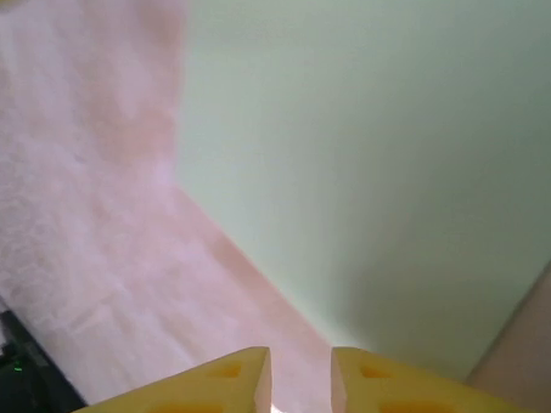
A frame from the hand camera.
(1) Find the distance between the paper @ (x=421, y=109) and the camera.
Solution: 7.4 cm or so.
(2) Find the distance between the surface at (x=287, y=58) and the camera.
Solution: 9.3 cm or so.
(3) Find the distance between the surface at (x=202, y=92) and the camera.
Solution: 11.9 cm or so.
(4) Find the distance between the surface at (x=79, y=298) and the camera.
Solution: 25.4 cm or so.
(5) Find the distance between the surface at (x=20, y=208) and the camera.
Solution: 29.8 cm or so.
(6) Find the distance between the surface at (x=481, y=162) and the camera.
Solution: 7.0 cm or so.
